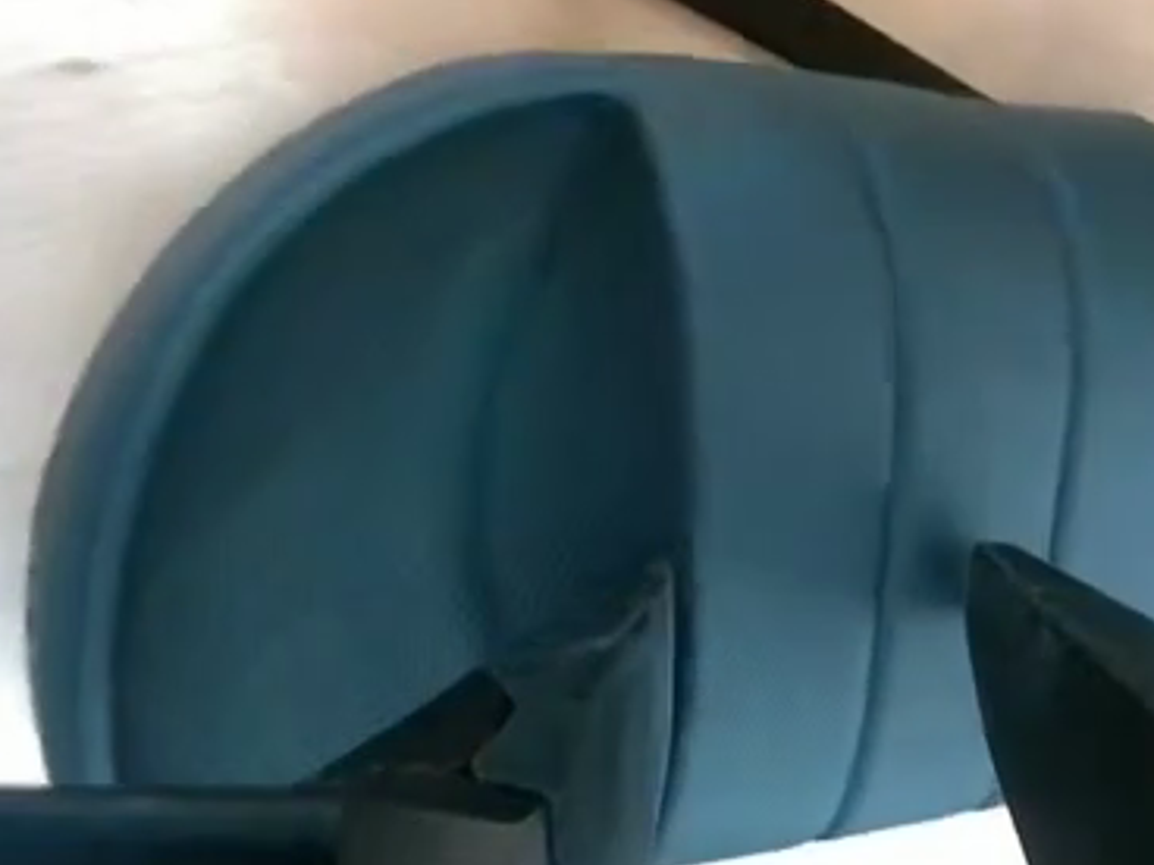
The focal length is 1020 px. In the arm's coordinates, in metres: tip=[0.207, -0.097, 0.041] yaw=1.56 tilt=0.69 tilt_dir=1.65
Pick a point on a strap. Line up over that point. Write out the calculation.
Strap: pixel (882, 456)
Spot straight below the gripper: (791, 579)
Gap right in the image ≈ 0.013 m
Gap up in the image ≈ 0.011 m
Image right, in the arm's axes = (cos(yaw), sin(yaw)) = (cos(1.56), sin(1.56)) = (0.011, 1.000)
Image up, in the arm's axes = (-sin(yaw), cos(yaw)) = (-1.000, 0.011)
Move = gap right * image right + gap up * image up = 0.013 * (0.011, 1.000) + 0.011 * (-1.000, 0.011) = (-0.011, 0.013) m
Goal = tip + move = (0.207, -0.097) + (-0.011, 0.013) = (0.196, -0.084) m
Length of the move = sqrt((-0.011)^2 + 0.013^2) = 0.017 m
Lined up to begin with (within 0.02 m)? 0.017 < 0.02, so yes
